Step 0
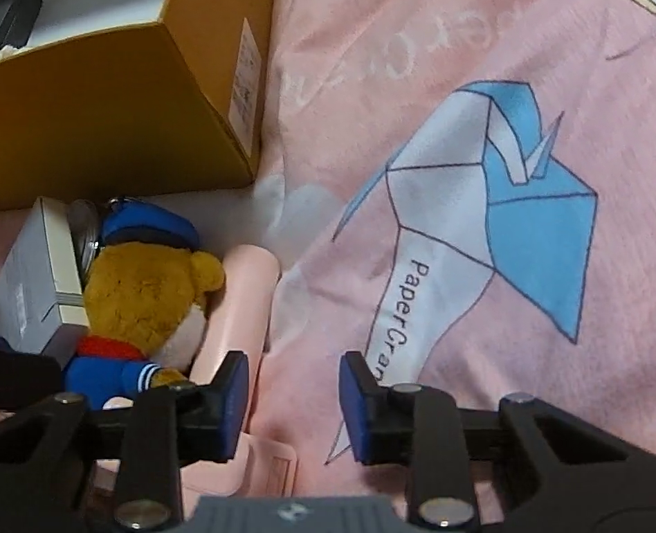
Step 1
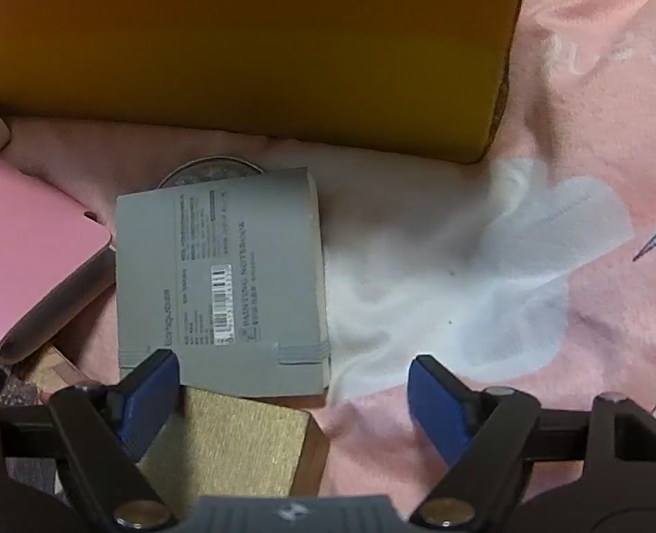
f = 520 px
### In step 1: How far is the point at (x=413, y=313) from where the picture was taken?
16.3 centimeters.

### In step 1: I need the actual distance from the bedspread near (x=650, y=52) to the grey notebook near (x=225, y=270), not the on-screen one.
16.9 centimeters.

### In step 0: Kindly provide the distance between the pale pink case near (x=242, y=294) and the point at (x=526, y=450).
15.9 centimeters.

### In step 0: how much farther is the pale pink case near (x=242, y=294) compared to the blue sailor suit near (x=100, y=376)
3.3 centimeters.

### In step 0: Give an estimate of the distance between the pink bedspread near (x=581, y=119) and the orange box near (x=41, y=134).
22.0 centimeters.

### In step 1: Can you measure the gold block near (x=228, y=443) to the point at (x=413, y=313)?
6.9 centimeters.

